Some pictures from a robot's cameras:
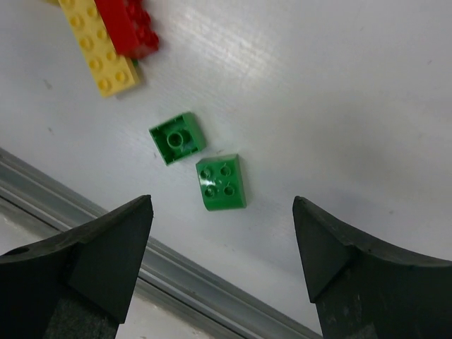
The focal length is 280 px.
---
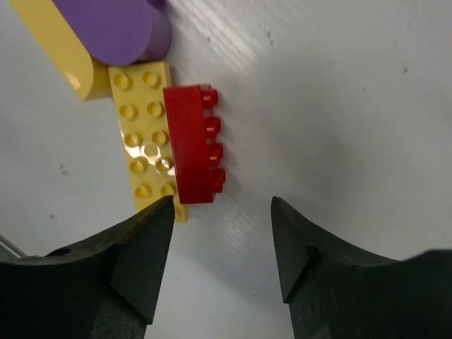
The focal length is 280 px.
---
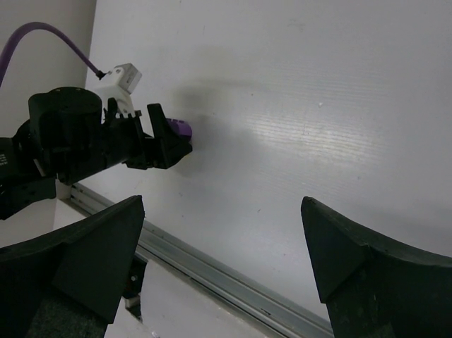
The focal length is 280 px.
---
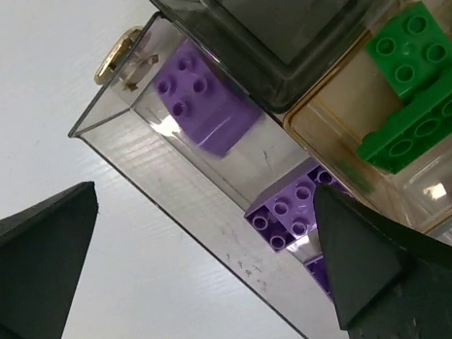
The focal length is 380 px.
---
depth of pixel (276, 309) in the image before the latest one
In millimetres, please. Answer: 417 millimeters
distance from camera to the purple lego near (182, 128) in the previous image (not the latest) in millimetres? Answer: 480 millimeters
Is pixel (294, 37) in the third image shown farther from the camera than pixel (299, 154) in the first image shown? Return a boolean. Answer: True
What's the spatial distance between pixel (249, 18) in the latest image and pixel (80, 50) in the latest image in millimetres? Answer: 113 millimeters
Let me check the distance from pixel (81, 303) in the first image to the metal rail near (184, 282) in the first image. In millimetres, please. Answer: 216 millimeters
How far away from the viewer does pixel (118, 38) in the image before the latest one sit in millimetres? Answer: 625 millimeters
